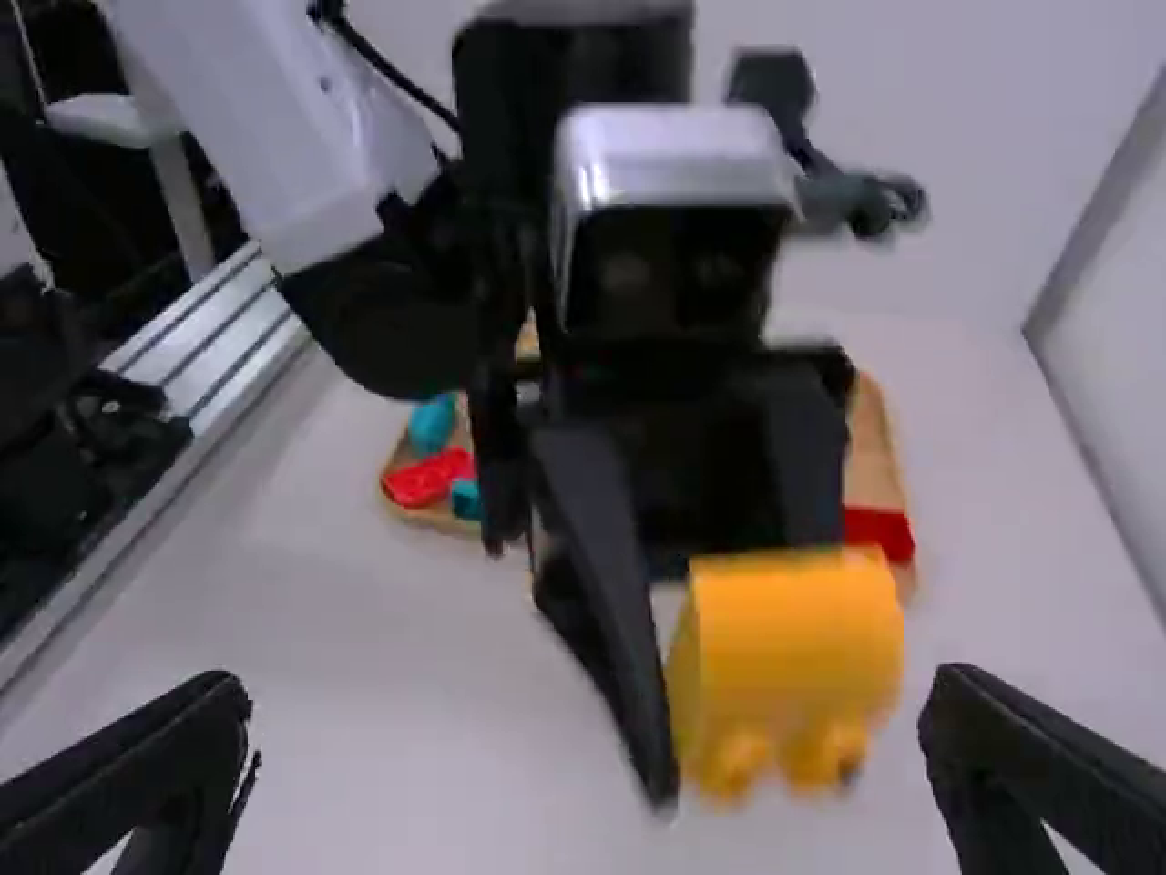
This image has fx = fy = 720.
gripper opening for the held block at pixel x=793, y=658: 4.1 cm
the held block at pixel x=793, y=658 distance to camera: 10.6 cm
